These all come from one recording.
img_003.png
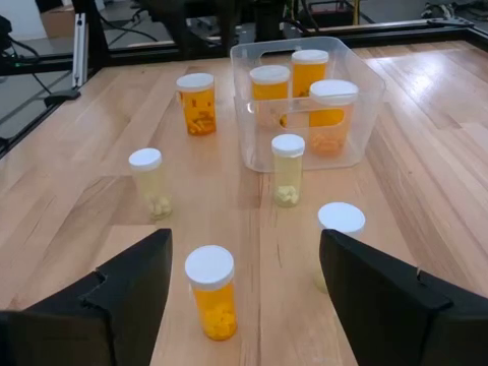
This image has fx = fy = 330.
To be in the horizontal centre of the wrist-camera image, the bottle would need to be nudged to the right.
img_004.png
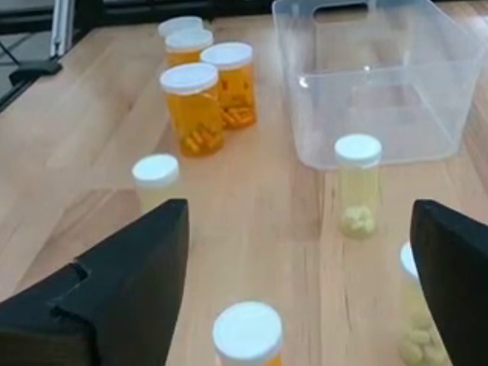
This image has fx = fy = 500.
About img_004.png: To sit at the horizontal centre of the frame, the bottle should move left.
